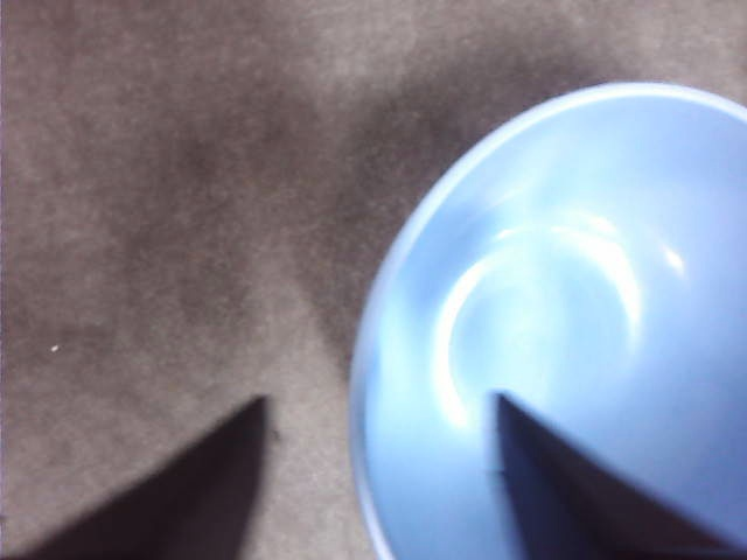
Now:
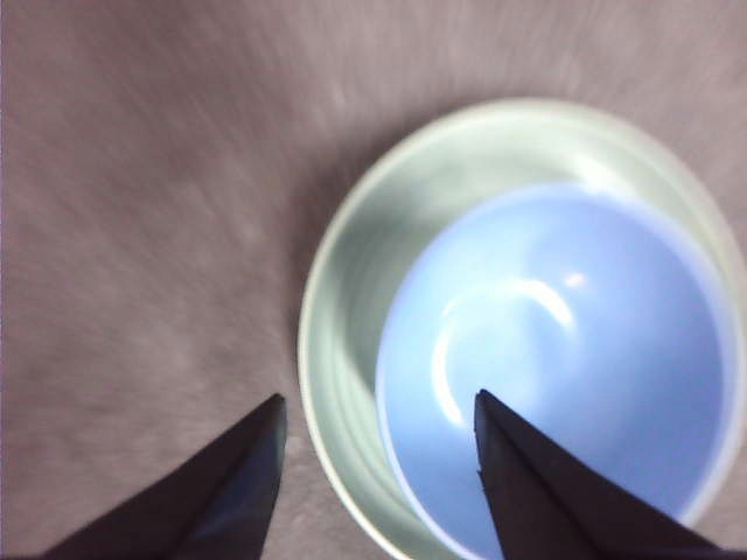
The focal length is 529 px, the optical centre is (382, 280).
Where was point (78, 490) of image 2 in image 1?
[578, 59]
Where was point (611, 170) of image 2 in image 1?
out of view
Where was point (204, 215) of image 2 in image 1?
out of view
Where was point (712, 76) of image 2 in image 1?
out of view
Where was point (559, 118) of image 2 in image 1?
out of view
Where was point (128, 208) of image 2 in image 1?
out of view
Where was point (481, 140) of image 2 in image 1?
out of view
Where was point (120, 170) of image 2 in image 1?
out of view
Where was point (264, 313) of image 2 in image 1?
out of view
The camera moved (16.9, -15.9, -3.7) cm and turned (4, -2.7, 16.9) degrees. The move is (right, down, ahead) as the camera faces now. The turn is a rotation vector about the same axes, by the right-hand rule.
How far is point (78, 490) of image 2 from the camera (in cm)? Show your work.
Match in image 1: (578, 59)
Lens distortion: small
With the camera's turn undone = (578, 59) rotated by (-4, 2.7, -16.9) degrees = (533, 48)
Disparity in x = 533 - 78 = 455 px
Pixels from centre = 533 - 382 = 151 px
Depth = (focal length * move right - pixels from centre * move ahead) / disparity = (529 * 16.9 - 151 * (-3.7)) / 455 = (8940.1 - (-558.7)) / 455 = 9498.8 / 455 = 20.9 cm
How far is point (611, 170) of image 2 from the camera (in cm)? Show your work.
Match in image 1: out of view, so can't triangulate
Depth by eye: about 24.1 cm
